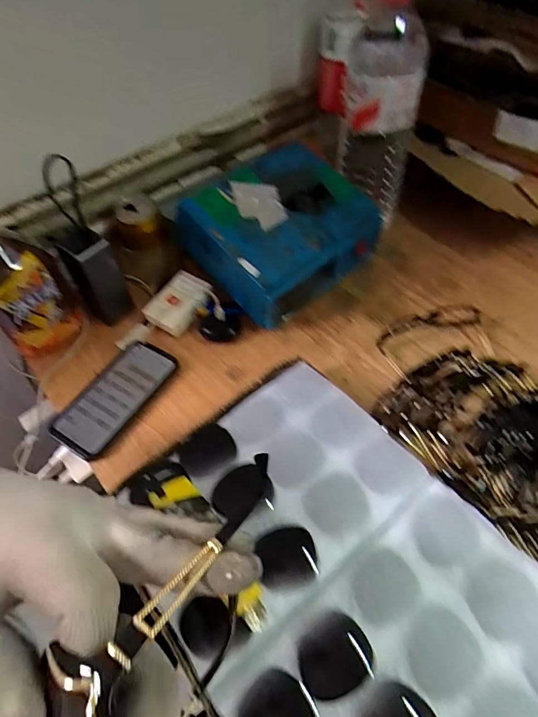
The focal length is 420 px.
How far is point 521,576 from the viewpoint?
1.171 ft

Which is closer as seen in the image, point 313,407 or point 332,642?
point 332,642

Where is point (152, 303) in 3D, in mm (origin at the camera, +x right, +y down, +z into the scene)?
(-163, -77, 588)

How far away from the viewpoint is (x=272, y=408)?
0.453 metres

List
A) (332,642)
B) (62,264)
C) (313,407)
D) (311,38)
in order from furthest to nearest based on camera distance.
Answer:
(311,38) → (62,264) → (313,407) → (332,642)

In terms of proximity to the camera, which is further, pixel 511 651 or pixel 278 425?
pixel 278 425

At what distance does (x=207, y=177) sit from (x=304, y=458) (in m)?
0.494

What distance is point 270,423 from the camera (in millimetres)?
445

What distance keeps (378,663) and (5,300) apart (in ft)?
1.696

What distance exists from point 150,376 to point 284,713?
0.370m

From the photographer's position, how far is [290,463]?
42.0 cm

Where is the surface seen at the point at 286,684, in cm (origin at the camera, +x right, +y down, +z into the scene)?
(1.4, 25.9, 33.4)

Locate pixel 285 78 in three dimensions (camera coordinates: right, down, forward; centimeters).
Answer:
(3.4, -57.5, 86.3)

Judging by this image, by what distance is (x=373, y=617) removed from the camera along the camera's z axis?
0.344 m

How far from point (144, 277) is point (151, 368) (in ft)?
0.579

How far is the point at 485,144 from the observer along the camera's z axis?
0.665 meters

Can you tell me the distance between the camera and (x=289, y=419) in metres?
0.447

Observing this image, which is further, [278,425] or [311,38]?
[311,38]

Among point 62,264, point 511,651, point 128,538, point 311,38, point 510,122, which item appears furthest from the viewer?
point 311,38

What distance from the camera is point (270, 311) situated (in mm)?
560

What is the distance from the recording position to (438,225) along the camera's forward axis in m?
0.690

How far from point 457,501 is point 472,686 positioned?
141mm

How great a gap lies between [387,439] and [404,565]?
0.377ft
